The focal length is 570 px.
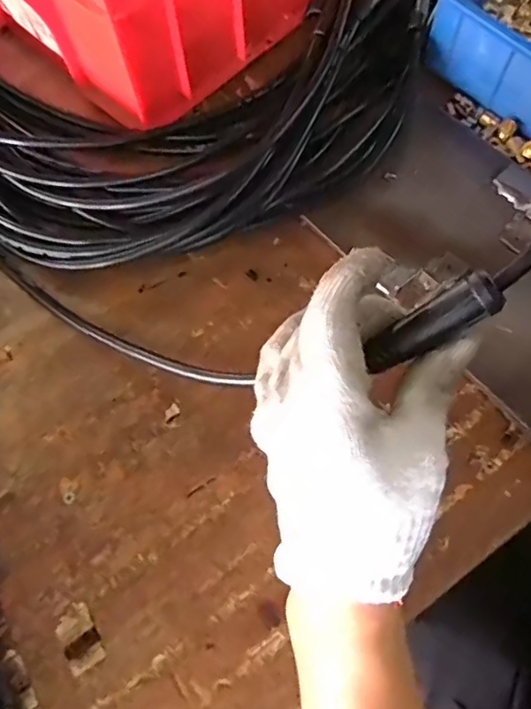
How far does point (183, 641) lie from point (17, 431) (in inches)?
6.97

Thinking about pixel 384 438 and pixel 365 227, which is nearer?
pixel 384 438

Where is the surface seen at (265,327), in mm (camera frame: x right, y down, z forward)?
(2, -22, 432)

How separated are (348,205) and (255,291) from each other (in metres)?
0.105

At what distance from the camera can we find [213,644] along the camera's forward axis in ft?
1.159

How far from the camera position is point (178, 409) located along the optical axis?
1.340 feet

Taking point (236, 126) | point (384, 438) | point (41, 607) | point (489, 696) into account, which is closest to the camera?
point (384, 438)

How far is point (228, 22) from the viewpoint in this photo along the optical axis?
0.480 meters

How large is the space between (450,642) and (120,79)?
0.516 metres

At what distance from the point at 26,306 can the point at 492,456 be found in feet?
1.185

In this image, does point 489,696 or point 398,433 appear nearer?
point 398,433

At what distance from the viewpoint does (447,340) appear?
268mm

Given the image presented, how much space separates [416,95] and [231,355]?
28.6cm

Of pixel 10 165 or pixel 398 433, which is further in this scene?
pixel 10 165

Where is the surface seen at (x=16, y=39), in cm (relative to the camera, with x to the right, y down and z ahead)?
(-24.0, -30.8, 55.3)

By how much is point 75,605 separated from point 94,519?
0.050 metres

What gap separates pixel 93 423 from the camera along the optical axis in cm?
40.4

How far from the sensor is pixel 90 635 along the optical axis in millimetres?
361

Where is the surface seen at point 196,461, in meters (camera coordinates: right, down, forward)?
(-0.045, 0.072, 0.395)

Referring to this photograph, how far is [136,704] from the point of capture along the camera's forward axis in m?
0.345

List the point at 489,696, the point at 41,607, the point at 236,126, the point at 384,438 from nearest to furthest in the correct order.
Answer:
the point at 384,438, the point at 41,607, the point at 489,696, the point at 236,126

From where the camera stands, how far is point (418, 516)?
0.826 feet

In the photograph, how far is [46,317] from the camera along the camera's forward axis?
441 mm
